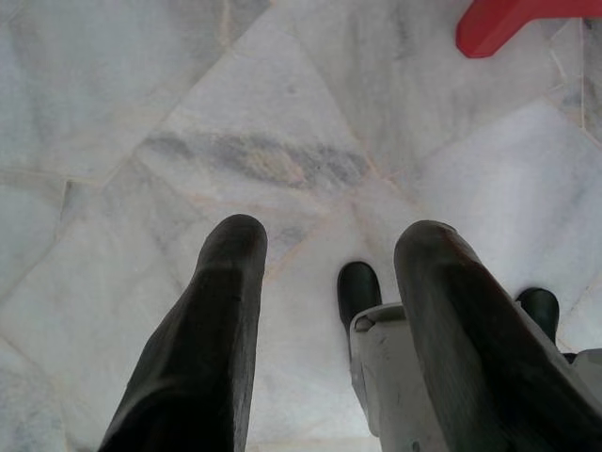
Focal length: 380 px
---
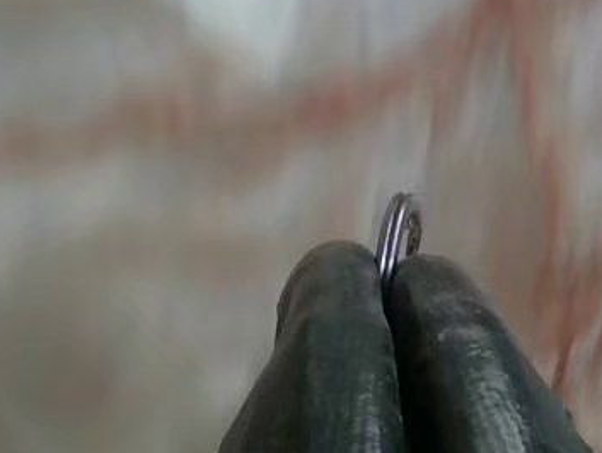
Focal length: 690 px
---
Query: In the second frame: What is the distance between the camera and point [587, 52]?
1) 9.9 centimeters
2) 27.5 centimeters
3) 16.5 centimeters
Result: 2
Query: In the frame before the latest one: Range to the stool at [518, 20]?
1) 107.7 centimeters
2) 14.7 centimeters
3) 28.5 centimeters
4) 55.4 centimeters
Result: 4
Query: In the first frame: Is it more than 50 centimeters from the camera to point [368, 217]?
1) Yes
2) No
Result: 1
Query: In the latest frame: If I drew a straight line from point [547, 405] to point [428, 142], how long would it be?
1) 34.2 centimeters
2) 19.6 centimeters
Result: 2
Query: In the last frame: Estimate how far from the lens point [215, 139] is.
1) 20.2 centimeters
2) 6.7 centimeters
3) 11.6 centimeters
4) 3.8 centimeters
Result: 1
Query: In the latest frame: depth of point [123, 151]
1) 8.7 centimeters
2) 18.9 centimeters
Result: 2
